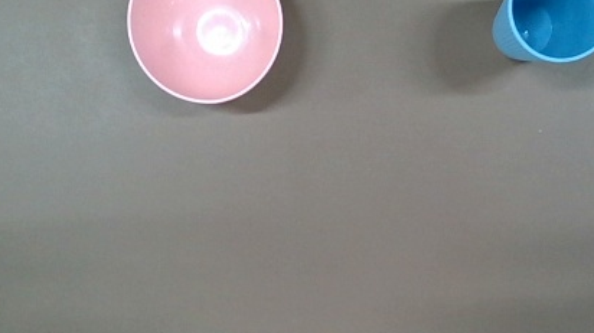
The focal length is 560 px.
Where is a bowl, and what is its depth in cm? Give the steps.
Position in the image: (204, 6)
Endpoints: (127, 22), (281, 22)
Size in the image = 281 - 127 = 154 px
Physical size ≈ 13.5 cm
Depth = focal length × physical size / size in the image = 560 × 13.5 / 154 = 49.1 cm
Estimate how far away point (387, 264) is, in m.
0.557
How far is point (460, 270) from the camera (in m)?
0.555
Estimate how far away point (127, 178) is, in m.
0.557
